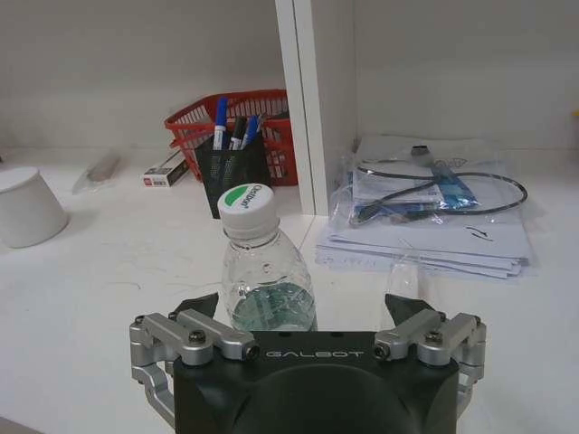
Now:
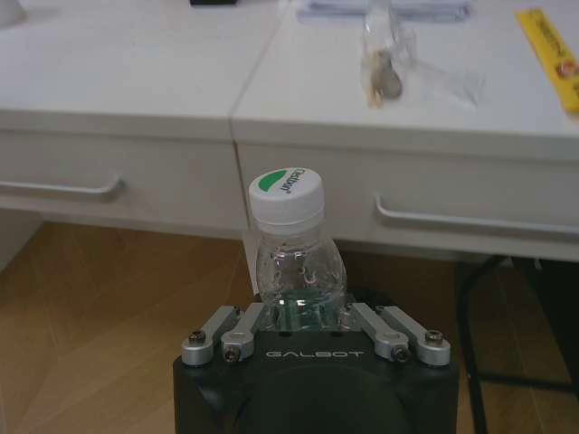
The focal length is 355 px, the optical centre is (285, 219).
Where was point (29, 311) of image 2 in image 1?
out of view
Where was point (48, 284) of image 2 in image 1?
out of view
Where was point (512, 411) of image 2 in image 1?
out of view
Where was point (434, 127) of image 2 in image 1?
out of view
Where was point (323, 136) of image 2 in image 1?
out of view
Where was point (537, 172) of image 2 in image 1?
out of view
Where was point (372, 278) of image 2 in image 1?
out of view
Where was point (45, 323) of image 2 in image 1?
out of view
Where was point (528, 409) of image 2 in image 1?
out of view
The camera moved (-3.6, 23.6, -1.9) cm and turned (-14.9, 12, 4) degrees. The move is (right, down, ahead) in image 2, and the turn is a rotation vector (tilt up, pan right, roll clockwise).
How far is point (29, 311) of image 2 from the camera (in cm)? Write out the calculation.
Same point in image 1: out of view, so can't triangulate
Estimated depth: about 105.4 cm
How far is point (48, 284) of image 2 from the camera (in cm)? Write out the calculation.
Same point in image 1: out of view, so can't triangulate
Estimated depth: about 112.1 cm
